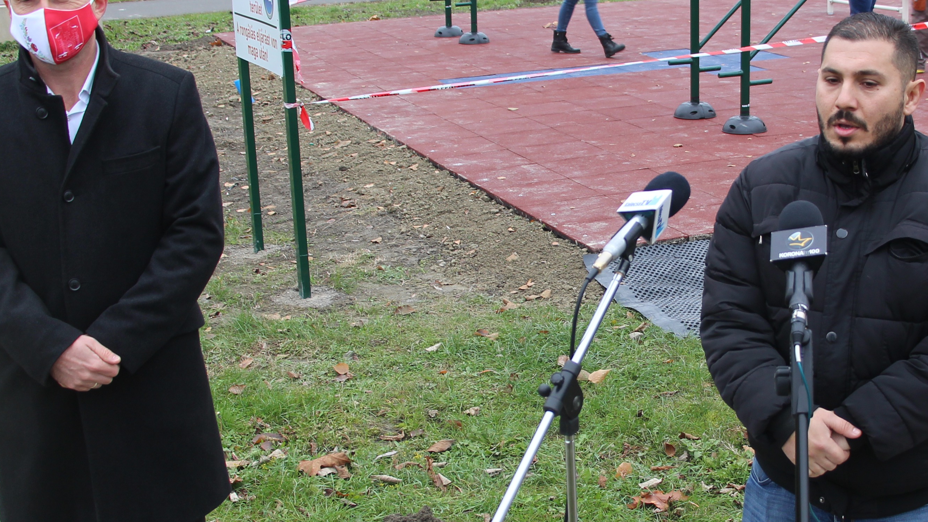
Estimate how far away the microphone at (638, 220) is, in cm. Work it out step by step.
Opposite edges: (676, 172), (589, 281)
Real size across the view ≈ 28.9 cm
Size in pixels = √((676 - 589)² + (281 - 172)²) = 139 px
Focal length ≈ 1330 px
Depth = focal length · real size / size in pixels = 1330 · 28.9 / 139 = 276.5 cm
